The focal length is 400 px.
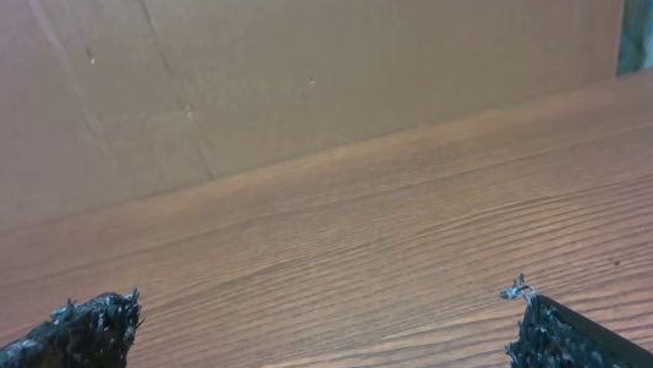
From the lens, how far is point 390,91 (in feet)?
1.959

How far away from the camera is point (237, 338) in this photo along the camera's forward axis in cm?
33.8

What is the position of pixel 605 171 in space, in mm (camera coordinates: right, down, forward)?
(293, -13, 408)

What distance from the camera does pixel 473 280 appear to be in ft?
1.075

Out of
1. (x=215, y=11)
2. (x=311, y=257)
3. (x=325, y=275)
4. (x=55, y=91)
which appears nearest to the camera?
(x=325, y=275)

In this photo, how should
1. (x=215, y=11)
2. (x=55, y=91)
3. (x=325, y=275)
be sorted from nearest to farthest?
(x=325, y=275), (x=215, y=11), (x=55, y=91)

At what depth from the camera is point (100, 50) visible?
54.9cm

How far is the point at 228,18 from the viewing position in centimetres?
53.9

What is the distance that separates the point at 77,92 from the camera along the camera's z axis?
0.573m

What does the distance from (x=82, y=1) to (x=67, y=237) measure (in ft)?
1.094

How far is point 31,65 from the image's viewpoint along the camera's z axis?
21.79 inches

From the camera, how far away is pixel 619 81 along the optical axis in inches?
23.21

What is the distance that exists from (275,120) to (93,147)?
284mm

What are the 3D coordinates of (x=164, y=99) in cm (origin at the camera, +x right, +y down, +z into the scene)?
(-23.9, -12.5, 58.5)

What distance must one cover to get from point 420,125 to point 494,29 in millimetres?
174

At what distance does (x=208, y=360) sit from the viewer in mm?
325

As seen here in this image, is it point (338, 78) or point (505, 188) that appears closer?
point (505, 188)

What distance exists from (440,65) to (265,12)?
0.869ft

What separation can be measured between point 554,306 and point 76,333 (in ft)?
0.316

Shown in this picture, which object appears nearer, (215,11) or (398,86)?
(215,11)

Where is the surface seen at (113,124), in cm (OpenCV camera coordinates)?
(-32.1, -9.1, 59.7)

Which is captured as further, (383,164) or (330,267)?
(383,164)

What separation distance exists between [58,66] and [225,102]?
0.236 meters
